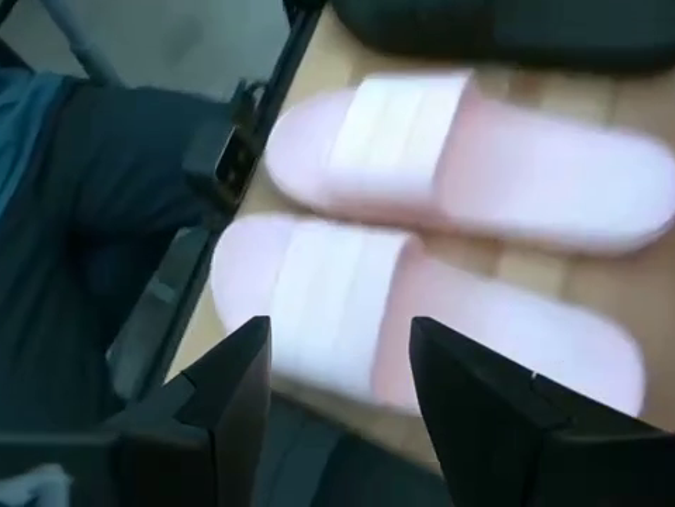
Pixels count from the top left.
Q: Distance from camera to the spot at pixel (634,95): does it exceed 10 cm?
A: yes
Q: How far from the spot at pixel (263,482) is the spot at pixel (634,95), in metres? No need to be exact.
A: Approximately 0.34 m.
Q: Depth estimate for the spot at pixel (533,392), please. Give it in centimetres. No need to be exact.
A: 7 cm.
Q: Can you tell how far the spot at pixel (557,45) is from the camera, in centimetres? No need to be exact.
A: 32 cm, roughly.
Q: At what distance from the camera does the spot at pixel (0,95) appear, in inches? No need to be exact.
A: About 22 in.
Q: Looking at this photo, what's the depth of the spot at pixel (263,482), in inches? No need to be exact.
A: The camera is 9 in from the spot at pixel (263,482).
